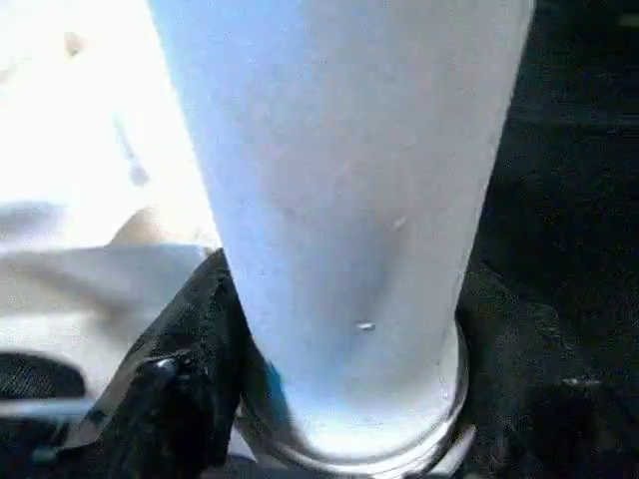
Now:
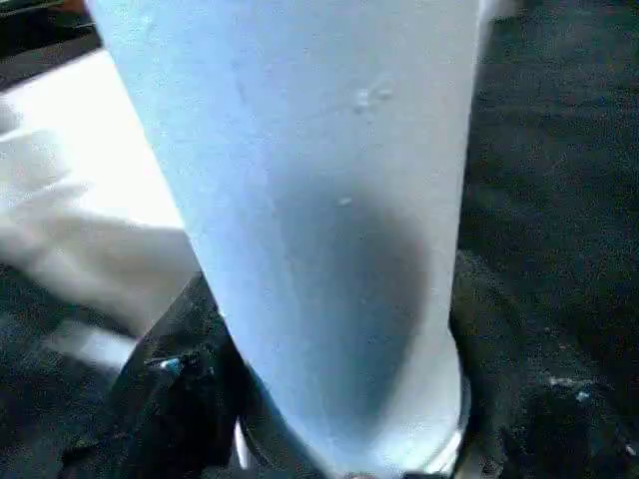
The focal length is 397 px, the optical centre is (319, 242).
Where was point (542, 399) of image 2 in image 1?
on the gripper
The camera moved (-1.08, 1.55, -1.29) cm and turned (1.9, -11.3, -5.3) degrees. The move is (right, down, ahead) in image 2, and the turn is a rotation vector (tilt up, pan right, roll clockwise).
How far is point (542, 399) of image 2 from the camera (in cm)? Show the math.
In image 1: it moves with the camera, so can't triangulate
Depth by eye ≈ 6.6 cm
